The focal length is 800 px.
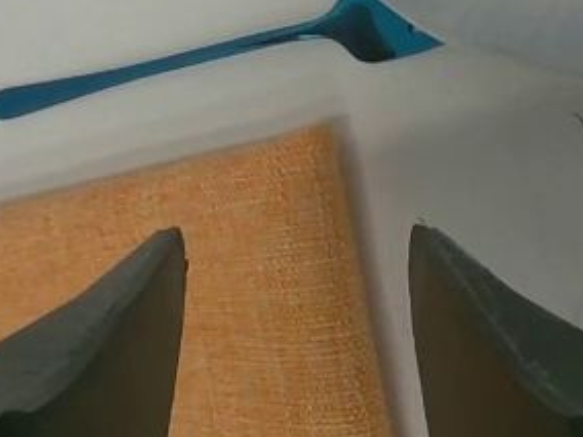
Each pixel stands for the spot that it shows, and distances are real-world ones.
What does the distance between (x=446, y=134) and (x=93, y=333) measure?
0.125 meters

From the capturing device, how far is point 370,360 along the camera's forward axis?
0.210 meters

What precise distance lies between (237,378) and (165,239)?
104 mm

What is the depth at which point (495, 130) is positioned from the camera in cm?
19.2

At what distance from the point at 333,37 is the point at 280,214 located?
50 mm

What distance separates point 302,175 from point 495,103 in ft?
0.176

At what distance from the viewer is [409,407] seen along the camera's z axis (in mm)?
211

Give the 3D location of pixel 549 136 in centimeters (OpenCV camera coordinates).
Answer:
(6.0, -1.9, 18.4)

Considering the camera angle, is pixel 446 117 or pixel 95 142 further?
pixel 95 142

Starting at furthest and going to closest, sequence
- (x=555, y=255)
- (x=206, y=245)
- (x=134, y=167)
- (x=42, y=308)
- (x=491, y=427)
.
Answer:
(x=42, y=308)
(x=134, y=167)
(x=206, y=245)
(x=555, y=255)
(x=491, y=427)

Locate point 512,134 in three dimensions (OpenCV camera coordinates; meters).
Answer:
(0.053, -0.020, 0.190)

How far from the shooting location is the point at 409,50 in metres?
0.201

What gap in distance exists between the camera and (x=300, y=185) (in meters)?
0.214

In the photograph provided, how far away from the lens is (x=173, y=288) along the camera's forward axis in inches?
5.23

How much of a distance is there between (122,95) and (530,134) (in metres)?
0.138

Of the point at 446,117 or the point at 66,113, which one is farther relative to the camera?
the point at 66,113

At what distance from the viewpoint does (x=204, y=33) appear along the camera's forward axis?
0.241 metres

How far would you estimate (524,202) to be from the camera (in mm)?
190

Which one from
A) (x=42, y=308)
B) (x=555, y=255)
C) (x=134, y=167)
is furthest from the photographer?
(x=42, y=308)

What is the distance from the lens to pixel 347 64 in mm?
213

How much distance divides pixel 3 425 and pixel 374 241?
0.513 feet

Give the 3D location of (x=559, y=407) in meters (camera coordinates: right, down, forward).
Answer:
(0.024, 0.017, 0.072)

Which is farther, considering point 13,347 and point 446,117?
point 446,117
